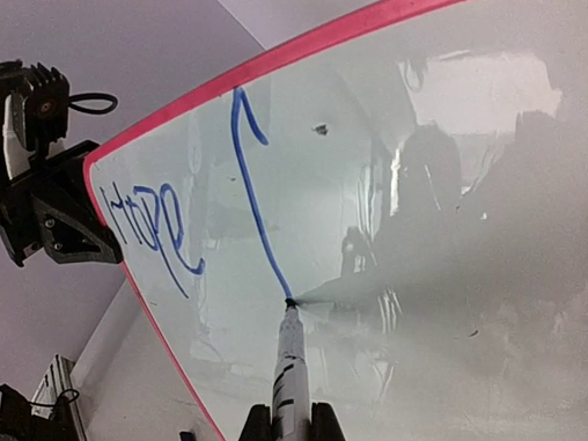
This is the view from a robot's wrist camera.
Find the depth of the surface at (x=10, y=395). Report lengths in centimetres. 45.8
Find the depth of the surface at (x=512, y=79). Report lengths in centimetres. 7.1
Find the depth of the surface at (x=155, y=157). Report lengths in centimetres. 16.4
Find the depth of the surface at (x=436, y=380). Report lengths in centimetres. 12.8
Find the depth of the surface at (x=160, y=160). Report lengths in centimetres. 16.2
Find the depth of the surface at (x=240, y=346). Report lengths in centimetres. 19.7
